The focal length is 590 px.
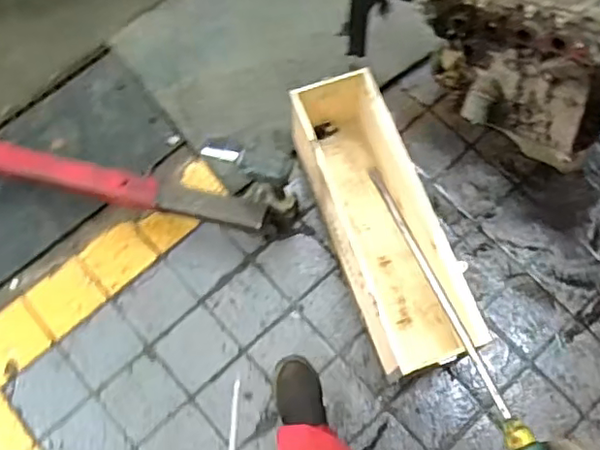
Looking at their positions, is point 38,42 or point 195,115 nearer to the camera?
point 195,115

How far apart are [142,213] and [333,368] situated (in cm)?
63.1

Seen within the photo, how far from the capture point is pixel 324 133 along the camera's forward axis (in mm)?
1504

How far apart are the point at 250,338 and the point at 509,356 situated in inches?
23.57

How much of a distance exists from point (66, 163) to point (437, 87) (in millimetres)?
941

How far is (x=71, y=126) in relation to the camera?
1644 mm

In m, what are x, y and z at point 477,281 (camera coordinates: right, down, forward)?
(0.431, 0.138, 1.431)

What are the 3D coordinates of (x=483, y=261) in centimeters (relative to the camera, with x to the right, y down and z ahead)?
(44.6, 8.8, 143.3)

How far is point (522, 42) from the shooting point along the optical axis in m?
1.210

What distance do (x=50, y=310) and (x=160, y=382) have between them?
0.329 meters

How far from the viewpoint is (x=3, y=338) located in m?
1.441

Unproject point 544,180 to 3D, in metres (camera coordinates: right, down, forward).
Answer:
(0.625, -0.113, 1.503)

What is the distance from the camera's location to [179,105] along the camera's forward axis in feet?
5.222

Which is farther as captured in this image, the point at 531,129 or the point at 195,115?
the point at 195,115

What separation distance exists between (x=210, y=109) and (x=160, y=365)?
0.670 meters

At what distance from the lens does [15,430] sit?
135.2 cm

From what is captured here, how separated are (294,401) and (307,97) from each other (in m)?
0.715

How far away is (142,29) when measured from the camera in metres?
1.695

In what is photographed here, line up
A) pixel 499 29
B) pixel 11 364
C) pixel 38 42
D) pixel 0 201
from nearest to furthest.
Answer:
pixel 499 29
pixel 11 364
pixel 0 201
pixel 38 42

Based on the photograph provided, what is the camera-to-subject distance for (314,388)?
1242 millimetres

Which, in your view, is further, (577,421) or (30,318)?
(30,318)

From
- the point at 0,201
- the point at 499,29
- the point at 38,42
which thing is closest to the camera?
the point at 499,29

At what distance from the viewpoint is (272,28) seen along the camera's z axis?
1.703 meters
